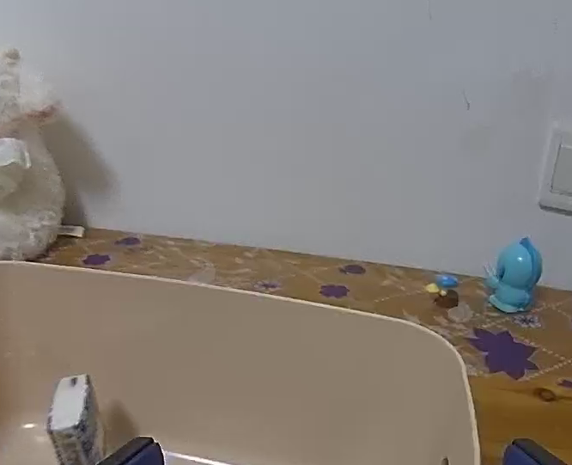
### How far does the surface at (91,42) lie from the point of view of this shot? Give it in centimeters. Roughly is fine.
~65 cm

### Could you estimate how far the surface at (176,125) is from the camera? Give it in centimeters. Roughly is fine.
~66 cm

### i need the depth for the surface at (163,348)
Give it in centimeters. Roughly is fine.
~35 cm

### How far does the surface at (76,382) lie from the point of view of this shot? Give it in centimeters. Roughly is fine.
~34 cm

